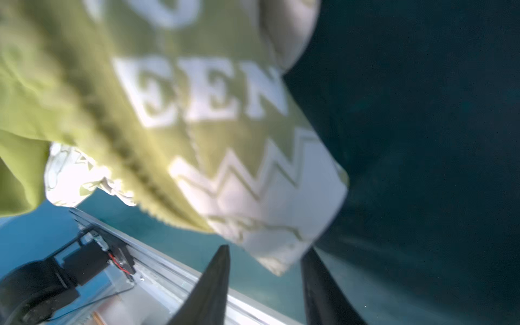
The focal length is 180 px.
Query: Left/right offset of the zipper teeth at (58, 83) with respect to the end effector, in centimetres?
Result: left by 4.4 cm
